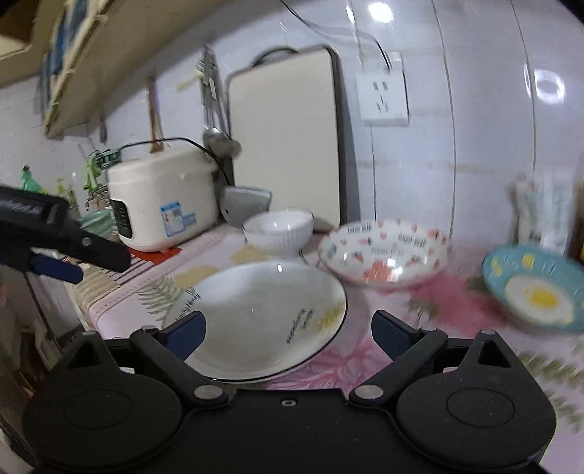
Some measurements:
distance from camera to the spot at (91,227)? Tell me briefly. Somewhere near 59.7 cm.
Tell me which of the spot at (148,232) and the spot at (307,104) is more distant from the lens. Tell me briefly. The spot at (148,232).
Let me know the depth of the spot at (437,344). Tell me briefly. Its depth is about 7.7 cm.
ok so the spot at (174,93) and the spot at (310,217), which one is further away from the camera in this shot
Tell me briefly. The spot at (174,93) is the farther one.
what depth is the spot at (457,133) at
Tell me briefly. Somewhere near 35.1 cm.
distance the spot at (91,227) and the spot at (307,104)
Tell me briefly. Just about 61.8 cm.
